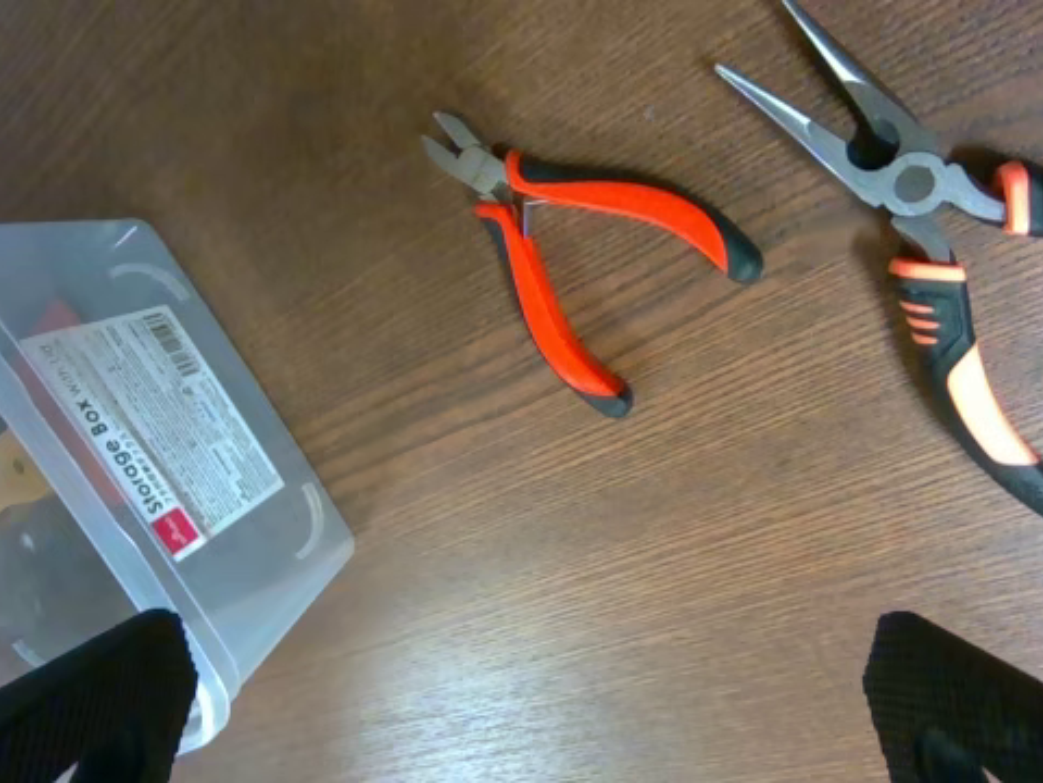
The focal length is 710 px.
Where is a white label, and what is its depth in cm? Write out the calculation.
Pixel: (124, 370)
Endpoints: (91, 322), (229, 523)
Apparent size = sqrt((229 - 91)^2 + (523 - 322)^2) = 244 px
True size: about 8.2 cm
Depth = focal length * true size / apparent size = 710 * 8.2 / 244 = 23.9 cm
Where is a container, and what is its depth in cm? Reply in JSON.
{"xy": [81, 488], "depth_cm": 20.7}
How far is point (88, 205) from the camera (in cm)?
29.6
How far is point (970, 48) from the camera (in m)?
0.18
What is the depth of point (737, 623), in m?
0.26
